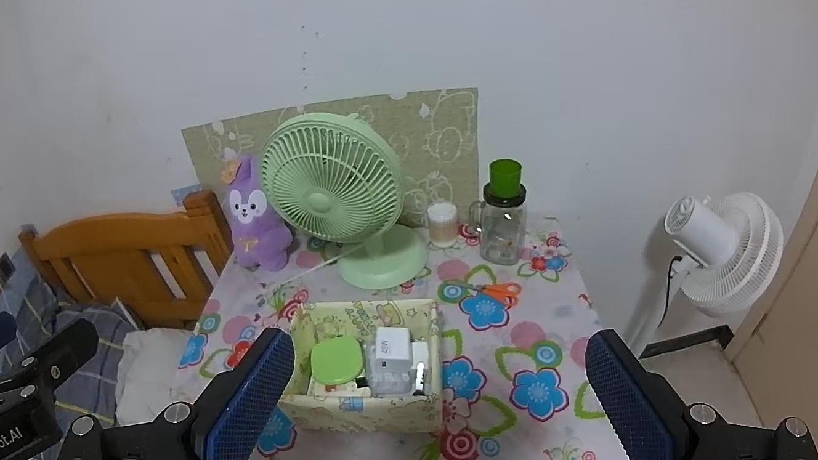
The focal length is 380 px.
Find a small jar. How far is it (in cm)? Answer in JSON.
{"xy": [442, 225], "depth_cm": 70.3}
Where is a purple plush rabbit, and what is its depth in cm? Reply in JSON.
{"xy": [254, 215], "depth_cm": 65.6}
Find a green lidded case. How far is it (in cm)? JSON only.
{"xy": [337, 359], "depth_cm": 48.5}
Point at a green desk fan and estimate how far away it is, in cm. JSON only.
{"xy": [337, 194], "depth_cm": 49.0}
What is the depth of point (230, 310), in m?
0.625
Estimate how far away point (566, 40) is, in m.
0.586
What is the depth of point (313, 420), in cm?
41.3
